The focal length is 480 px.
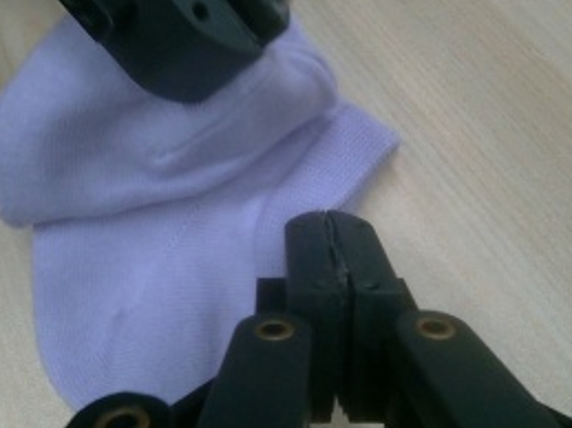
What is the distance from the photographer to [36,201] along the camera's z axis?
0.375 ft

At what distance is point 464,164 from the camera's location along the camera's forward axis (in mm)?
127

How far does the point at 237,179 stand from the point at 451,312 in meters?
0.06

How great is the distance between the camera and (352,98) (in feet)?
0.45

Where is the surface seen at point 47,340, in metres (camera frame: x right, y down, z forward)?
(-0.061, 0.032, 0.120)

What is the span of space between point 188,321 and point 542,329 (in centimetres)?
8.1

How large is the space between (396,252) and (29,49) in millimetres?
131

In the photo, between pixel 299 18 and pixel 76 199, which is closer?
pixel 76 199

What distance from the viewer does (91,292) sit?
0.11 metres

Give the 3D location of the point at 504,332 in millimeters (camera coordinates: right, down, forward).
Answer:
(51, 28, 113)

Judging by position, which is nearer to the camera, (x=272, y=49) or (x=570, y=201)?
(x=272, y=49)

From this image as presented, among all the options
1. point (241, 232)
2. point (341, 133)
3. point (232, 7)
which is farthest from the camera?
point (341, 133)

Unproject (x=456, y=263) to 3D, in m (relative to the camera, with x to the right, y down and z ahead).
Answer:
(0.042, 0.012, 0.119)

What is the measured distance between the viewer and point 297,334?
65 mm

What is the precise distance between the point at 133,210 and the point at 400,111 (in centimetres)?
7.6

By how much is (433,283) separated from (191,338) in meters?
0.06

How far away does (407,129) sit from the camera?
132 millimetres

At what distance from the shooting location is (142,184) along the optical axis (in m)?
0.12

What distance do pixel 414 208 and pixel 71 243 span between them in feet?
0.28

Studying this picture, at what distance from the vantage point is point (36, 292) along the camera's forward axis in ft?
0.41

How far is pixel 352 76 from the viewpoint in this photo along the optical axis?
0.14 metres

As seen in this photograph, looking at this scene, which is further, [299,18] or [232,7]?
[299,18]

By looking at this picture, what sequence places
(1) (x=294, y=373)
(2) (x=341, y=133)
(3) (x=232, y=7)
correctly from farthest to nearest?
1. (2) (x=341, y=133)
2. (3) (x=232, y=7)
3. (1) (x=294, y=373)
